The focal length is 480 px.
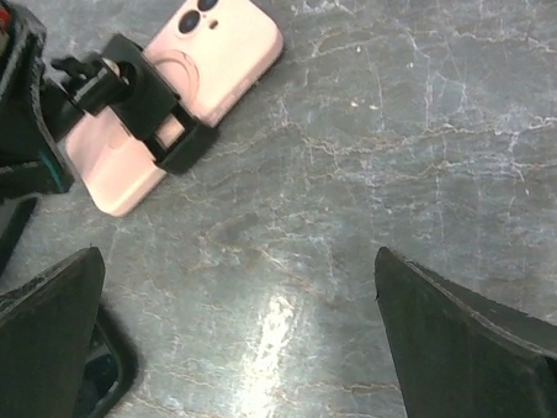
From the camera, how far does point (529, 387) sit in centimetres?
7.3

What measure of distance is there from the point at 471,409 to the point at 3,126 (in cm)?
21.4

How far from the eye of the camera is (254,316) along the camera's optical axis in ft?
0.814

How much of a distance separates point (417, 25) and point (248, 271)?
0.520ft

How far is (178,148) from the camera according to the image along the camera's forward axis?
0.866 ft

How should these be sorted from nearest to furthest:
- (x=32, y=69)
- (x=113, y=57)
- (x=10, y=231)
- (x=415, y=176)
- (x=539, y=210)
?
(x=32, y=69), (x=539, y=210), (x=415, y=176), (x=113, y=57), (x=10, y=231)

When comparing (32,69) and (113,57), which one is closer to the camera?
(32,69)

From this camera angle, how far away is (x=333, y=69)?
26.8cm

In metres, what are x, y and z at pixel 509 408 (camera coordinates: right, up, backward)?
(0.036, -0.031, -0.079)

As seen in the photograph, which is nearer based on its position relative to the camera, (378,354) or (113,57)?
(378,354)

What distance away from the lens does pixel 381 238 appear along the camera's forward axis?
0.237 m

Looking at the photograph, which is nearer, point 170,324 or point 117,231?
point 170,324

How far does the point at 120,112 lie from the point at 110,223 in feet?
0.226

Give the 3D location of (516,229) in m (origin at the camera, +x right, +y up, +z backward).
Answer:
(0.104, -0.009, -0.218)

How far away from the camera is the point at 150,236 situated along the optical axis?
282 mm

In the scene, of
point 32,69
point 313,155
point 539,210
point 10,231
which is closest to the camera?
point 32,69

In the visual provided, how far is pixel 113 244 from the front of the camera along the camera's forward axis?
0.289 meters

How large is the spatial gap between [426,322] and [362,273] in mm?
125

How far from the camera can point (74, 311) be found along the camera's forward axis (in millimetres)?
122

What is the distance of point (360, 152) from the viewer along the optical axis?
251mm

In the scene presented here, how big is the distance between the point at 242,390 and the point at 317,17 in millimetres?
209

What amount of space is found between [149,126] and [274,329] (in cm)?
13.0

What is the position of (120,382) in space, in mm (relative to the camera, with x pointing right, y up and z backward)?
(-84, -92, -253)
